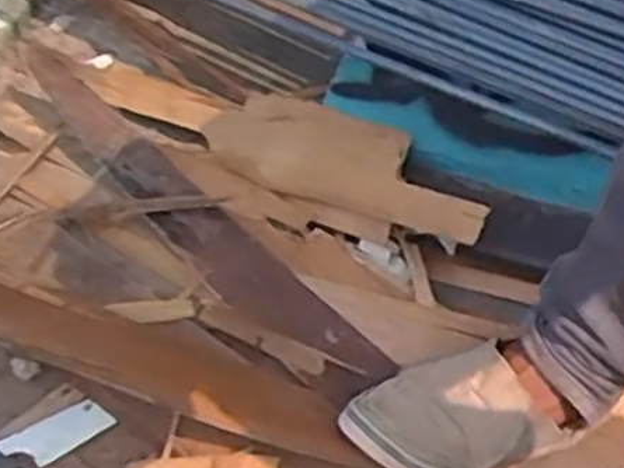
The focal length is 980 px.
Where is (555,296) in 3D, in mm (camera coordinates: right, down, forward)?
(179, 46, 707)

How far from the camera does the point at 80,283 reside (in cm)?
81.1

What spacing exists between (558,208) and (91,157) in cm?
44.5

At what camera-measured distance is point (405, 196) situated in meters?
0.860

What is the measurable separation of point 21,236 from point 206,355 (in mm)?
202

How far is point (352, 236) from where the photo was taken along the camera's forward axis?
2.911 ft

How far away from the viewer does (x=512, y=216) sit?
88.2 cm

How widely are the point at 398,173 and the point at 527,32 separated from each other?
0.535 ft

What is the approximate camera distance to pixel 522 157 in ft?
2.912

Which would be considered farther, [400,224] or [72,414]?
[400,224]

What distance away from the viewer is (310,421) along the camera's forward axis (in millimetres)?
723

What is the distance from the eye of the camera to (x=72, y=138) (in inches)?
37.49

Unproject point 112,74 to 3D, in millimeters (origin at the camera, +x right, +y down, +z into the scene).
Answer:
(-202, -163, 1062)

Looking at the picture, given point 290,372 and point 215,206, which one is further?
point 215,206

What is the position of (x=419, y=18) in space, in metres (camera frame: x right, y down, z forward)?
(0.094, -0.185, 0.853)

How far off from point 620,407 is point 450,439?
18.1 cm

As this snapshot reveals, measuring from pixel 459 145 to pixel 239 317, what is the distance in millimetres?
263

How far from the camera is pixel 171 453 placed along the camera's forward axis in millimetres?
697

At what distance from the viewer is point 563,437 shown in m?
0.732

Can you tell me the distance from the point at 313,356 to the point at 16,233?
267 mm
